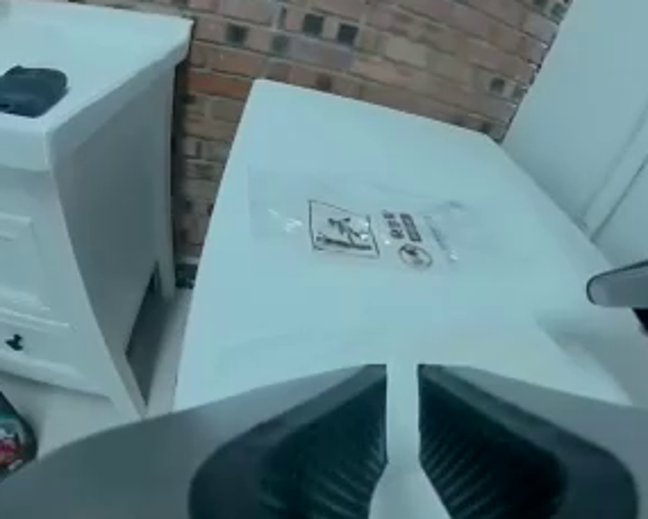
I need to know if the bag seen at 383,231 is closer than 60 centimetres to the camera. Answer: yes
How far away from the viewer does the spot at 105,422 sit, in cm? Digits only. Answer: 80.3
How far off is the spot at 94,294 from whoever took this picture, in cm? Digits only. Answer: 52.4
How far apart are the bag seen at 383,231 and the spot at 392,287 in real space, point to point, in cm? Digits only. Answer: 8.8
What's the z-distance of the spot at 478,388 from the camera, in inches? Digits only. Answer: 3.5
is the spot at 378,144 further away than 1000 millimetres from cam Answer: no
